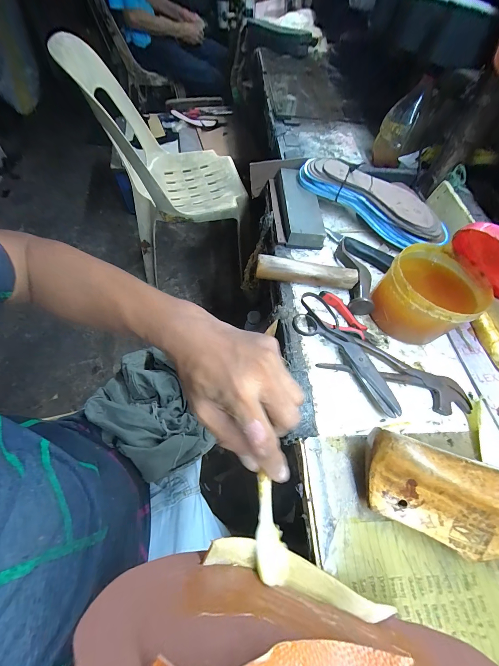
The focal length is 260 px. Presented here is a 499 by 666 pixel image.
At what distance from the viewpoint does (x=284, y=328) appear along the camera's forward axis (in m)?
0.364

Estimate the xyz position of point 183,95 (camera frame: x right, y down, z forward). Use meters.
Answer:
(-0.392, -1.415, 1.555)

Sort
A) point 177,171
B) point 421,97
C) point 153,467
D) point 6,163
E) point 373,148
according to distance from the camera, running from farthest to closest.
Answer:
point 6,163 → point 177,171 → point 373,148 → point 421,97 → point 153,467

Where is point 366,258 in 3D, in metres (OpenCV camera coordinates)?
(0.202, -0.129, 0.451)

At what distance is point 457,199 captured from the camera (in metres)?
0.448

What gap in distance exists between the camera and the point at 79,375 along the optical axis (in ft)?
3.440

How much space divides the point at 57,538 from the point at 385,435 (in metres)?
0.325

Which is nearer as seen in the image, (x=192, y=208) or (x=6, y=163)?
(x=192, y=208)

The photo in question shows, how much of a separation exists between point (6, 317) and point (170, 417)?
107.4cm

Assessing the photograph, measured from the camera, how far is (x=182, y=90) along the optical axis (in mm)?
1504

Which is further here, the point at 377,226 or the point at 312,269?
the point at 377,226

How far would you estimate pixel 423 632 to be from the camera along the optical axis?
0.170m

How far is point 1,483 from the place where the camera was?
8.58 inches

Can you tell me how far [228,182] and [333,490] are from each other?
111.2 centimetres

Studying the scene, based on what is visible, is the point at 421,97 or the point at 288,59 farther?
the point at 288,59

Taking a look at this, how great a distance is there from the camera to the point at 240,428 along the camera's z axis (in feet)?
0.652

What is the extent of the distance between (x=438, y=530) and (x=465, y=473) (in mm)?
59

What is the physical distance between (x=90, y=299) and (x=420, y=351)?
421 millimetres

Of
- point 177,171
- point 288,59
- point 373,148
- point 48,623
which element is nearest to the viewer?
point 48,623

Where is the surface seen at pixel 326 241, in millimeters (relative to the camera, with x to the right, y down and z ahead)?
(138, -165, 469)

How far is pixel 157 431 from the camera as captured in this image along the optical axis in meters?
0.394

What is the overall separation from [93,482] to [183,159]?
1.255m

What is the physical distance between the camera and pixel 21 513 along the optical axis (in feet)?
0.766
